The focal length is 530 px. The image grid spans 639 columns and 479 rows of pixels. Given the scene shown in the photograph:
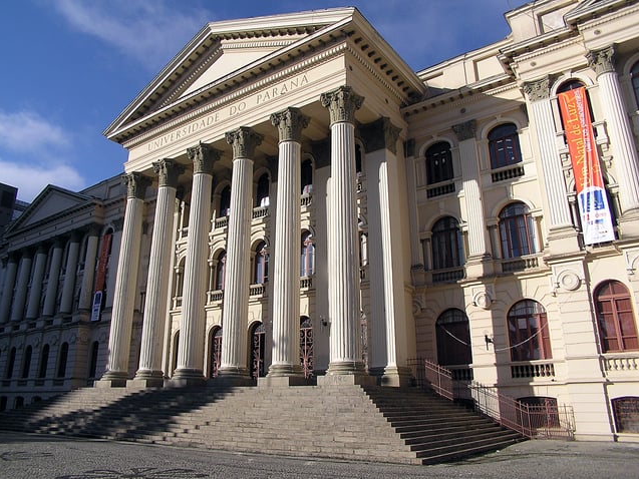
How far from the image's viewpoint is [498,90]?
2245cm

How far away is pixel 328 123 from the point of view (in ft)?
77.7

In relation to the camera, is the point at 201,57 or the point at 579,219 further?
the point at 201,57

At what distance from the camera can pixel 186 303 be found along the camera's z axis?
2282 cm

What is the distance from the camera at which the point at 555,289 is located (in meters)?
17.9

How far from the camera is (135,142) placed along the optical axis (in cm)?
2890

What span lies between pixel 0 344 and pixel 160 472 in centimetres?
3778

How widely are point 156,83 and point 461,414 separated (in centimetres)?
2173

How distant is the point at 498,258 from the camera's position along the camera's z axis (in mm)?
20853

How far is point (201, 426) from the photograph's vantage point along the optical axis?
1630cm

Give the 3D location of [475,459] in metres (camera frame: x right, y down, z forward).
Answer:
(3.89, 5.47, 13.06)

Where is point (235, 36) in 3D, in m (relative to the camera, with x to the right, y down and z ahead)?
(-4.02, -9.68, 25.05)

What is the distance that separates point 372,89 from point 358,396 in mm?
13049

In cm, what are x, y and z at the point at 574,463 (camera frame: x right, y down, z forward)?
(572, 503, 1178)

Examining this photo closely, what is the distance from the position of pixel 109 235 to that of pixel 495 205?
26085mm

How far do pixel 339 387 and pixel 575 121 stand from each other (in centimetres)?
1271

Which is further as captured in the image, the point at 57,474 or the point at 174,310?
the point at 174,310

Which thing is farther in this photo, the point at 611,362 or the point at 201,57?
the point at 201,57

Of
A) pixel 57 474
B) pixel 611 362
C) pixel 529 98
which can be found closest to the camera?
pixel 57 474

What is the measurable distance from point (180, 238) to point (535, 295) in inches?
751

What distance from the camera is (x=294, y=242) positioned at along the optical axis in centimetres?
2014

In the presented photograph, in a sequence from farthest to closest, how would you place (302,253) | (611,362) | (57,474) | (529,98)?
1. (302,253)
2. (529,98)
3. (611,362)
4. (57,474)

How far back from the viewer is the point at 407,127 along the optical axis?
2479cm
